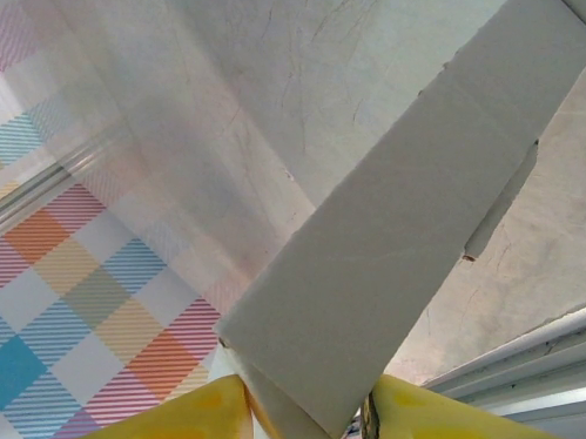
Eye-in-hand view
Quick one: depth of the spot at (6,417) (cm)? 72.3 centimetres
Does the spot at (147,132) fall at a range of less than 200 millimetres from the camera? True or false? False
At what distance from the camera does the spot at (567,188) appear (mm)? 164 millimetres
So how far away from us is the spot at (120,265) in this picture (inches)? 33.7 inches
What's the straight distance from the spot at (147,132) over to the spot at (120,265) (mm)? 495 millimetres
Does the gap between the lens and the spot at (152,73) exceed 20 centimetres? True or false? True
